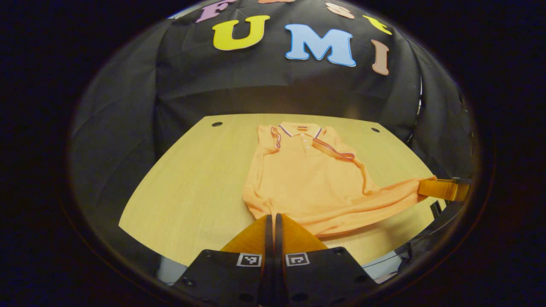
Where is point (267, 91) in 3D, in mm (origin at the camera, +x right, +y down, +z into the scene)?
(-31, -413, 669)

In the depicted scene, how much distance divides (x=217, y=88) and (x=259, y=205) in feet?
2.51

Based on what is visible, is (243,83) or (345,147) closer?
(345,147)

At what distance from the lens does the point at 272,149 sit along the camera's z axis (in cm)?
44.0

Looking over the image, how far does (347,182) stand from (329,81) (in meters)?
0.62

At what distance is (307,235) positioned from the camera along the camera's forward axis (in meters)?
0.10

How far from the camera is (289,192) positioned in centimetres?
30.7

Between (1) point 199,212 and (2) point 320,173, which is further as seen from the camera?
(2) point 320,173

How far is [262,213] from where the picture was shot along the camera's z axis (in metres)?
0.22

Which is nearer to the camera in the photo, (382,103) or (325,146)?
(325,146)

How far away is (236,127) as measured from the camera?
62.3cm

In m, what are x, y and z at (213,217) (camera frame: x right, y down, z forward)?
(-0.126, 0.145, 0.243)

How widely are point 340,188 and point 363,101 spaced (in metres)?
0.69

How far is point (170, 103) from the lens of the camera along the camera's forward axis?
702 millimetres

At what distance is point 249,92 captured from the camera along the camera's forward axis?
2.227ft

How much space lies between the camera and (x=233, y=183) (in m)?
0.33

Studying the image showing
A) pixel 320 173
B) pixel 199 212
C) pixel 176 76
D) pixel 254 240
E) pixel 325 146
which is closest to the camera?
pixel 254 240

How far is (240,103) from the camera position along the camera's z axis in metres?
0.72

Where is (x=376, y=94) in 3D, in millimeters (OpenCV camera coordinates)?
(647, -443, 580)

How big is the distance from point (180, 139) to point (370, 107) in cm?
110.6

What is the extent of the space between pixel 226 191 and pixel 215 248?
0.525ft

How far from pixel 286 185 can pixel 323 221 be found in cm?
14.9

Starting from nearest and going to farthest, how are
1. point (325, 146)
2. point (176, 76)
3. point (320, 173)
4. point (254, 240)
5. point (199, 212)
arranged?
point (254, 240) < point (199, 212) < point (320, 173) < point (325, 146) < point (176, 76)
